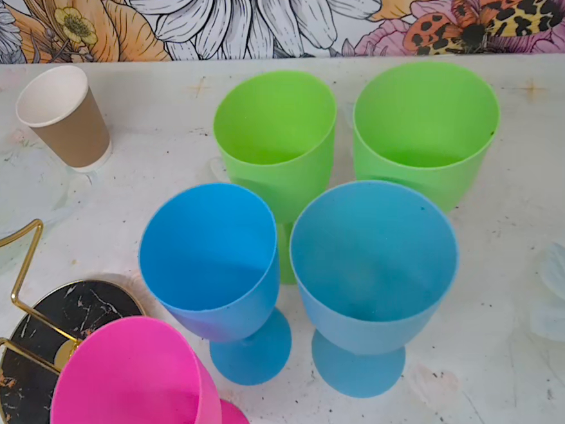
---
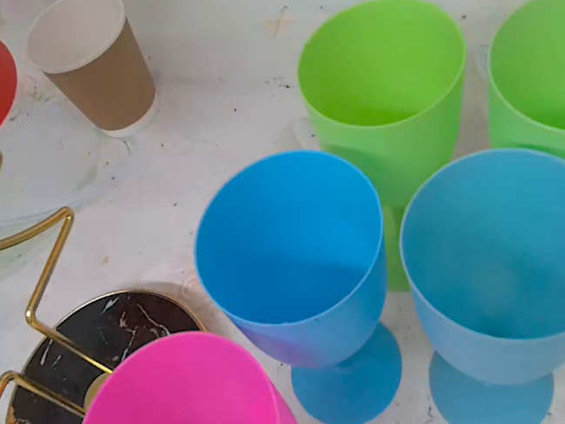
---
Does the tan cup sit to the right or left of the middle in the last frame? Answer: left
